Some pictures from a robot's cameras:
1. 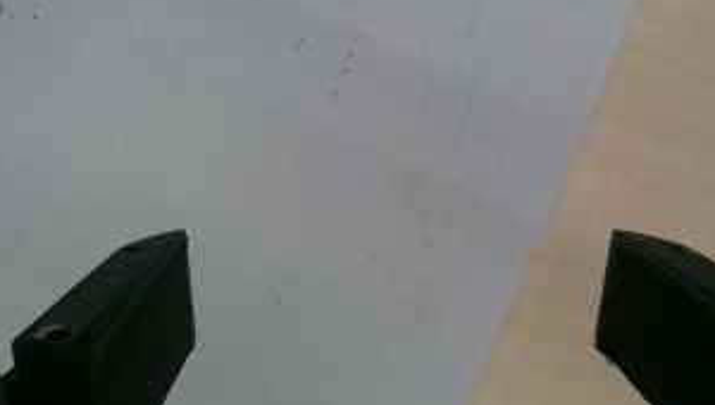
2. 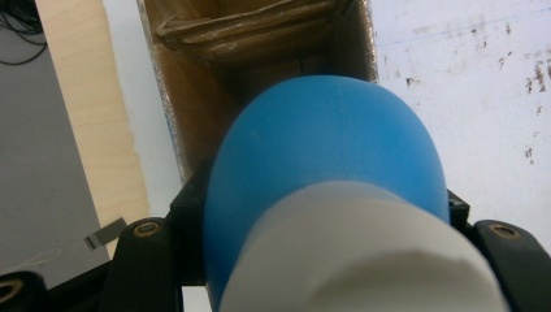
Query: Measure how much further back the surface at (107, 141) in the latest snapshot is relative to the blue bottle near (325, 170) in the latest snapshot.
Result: Just about 259 millimetres.
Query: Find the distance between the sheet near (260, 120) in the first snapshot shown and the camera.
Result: 263 millimetres or so.
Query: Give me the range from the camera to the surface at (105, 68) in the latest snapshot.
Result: Depth: 323 millimetres.
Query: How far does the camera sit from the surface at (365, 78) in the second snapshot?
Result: It's about 132 millimetres away.
